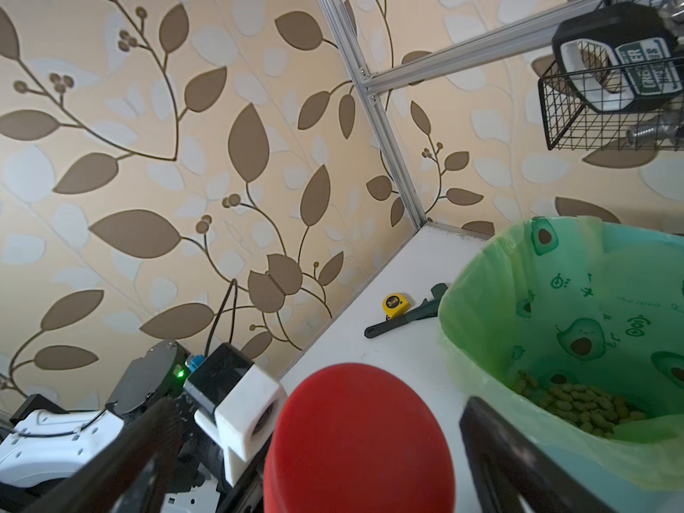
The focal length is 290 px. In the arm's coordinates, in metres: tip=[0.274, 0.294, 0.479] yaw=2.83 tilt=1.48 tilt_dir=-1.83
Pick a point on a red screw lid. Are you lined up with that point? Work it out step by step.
Red screw lid: at (360, 440)
Going straight down, the gripper lands at: (340, 437)
Offset right in the picture ≈ 0.005 m
Offset up in the picture ≈ 0.000 m
Picture right, in the arm's axes = (cos(yaw), sin(yaw)) = (cos(2.83), sin(2.83)) = (-0.952, 0.307)
Picture up, in the arm's axes = (-sin(yaw), cos(yaw)) = (-0.307, -0.952)
Move = offset right × picture right + offset up × picture up = 0.005 × (-0.952, 0.307) + 0.000 × (-0.307, -0.952) = (-0.005, 0.002) m
Goal = tip + move = (0.274, 0.294) + (-0.005, 0.002) = (0.269, 0.296) m
Length of the move = √((-0.005)² + 0.002²) = 0.005 m
Lined up (within 0.02 m)? 0.005 < 0.02, so yes
